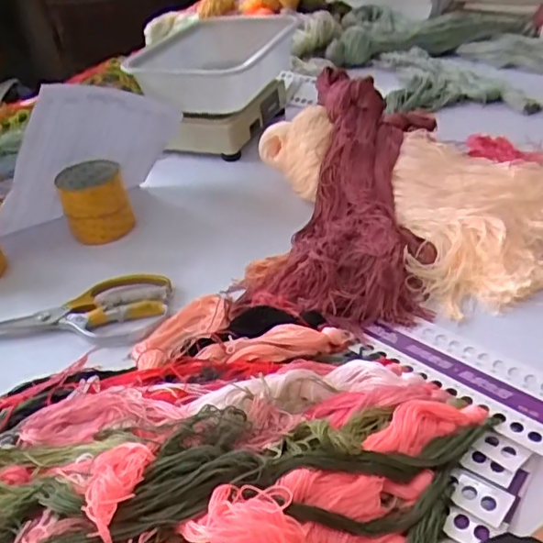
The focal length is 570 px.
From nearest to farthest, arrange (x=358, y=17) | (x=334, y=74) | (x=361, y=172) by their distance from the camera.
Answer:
(x=361, y=172)
(x=334, y=74)
(x=358, y=17)

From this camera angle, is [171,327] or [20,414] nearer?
[20,414]

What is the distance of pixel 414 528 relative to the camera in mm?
364

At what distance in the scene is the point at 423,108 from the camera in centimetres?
103.0

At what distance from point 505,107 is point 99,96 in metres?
0.724

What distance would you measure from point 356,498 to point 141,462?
0.139 m

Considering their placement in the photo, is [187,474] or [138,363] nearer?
[187,474]

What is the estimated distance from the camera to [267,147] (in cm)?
77.0

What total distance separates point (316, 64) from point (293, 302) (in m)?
0.829

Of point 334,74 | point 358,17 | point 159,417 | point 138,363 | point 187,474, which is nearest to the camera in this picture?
point 187,474

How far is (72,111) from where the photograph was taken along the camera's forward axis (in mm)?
667

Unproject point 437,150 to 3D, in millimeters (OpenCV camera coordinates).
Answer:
(205, -149, 700)

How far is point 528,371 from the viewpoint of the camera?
473 millimetres

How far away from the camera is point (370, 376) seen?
453 mm

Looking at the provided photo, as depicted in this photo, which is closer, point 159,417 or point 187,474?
point 187,474

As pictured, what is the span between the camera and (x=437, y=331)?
20.68 inches

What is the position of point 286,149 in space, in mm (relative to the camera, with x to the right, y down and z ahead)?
(20, -165, 766)

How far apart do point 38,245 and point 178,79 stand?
316mm

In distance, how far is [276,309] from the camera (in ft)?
1.743

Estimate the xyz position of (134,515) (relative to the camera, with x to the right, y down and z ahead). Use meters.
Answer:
(-0.080, 0.142, 0.330)

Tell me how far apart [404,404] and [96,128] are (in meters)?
0.545

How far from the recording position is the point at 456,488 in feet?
1.278

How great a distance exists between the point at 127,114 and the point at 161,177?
13.3 centimetres
